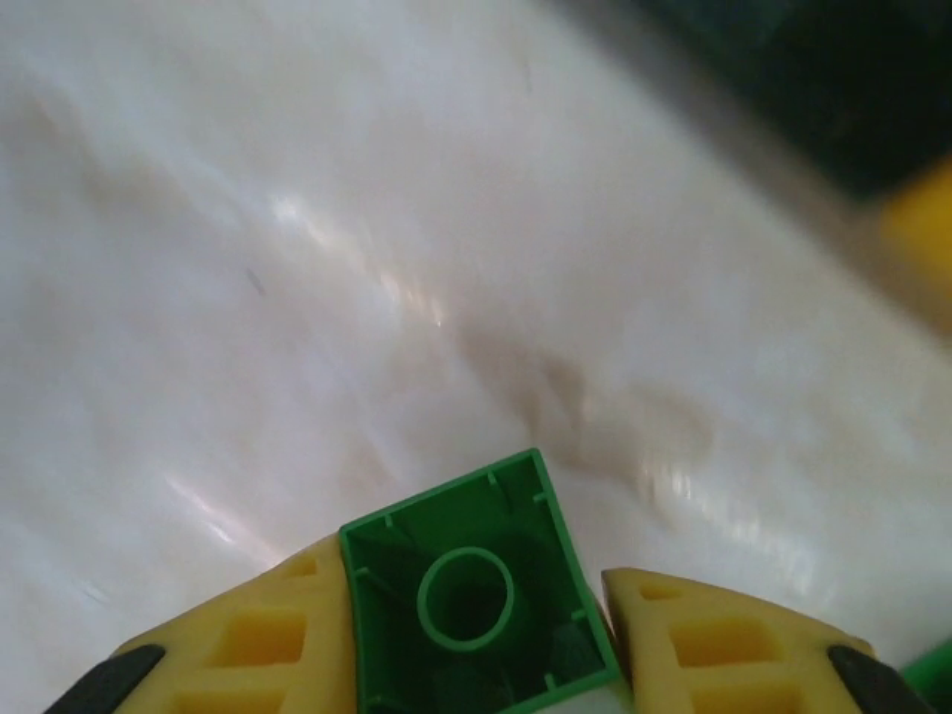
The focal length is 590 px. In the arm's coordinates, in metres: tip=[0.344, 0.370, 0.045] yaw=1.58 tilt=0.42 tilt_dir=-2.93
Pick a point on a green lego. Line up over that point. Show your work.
Green lego: at (473, 597)
Spot straight below the gripper: (480, 584)
Offset right in the image ≈ -0.001 m
Offset up in the image ≈ 0.001 m
Image right, in the arm's axes = (cos(yaw), sin(yaw)) = (cos(1.58), sin(1.58)) = (-0.009, 1.000)
Image up, in the arm's axes = (-sin(yaw), cos(yaw)) = (-1.000, -0.009)
Move = offset right · image right + offset up · image up = -0.001 · (-0.009, 1.000) + 0.001 · (-1.000, -0.009) = (-0.001, -0.001) m
New position = tip + move = (0.344, 0.370) + (-0.001, -0.001) = (0.343, 0.369) m
Distance to move = √((-0.001)² + (-0.001)²) = 0.001 m
Lined up before the move (within 0.02 m)? 0.001 < 0.02, so yes
